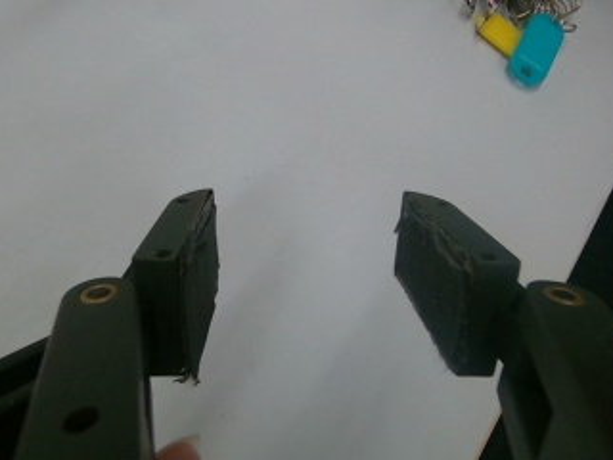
- depth to the yellow tag @ (500, 31): 23.3 cm
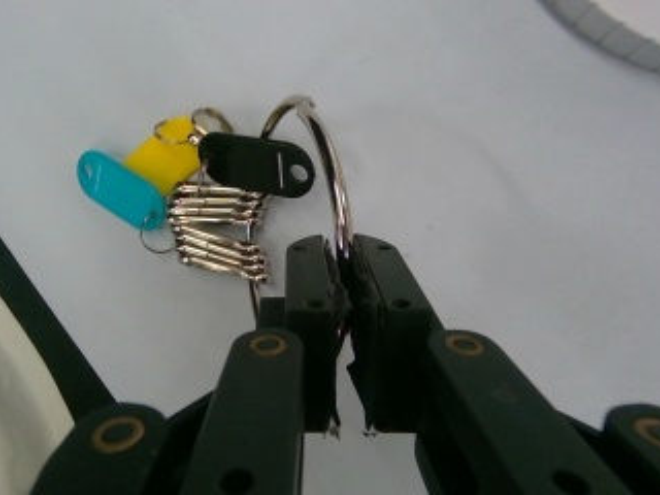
- depth to the teal tag @ (120, 188): 17.7 cm
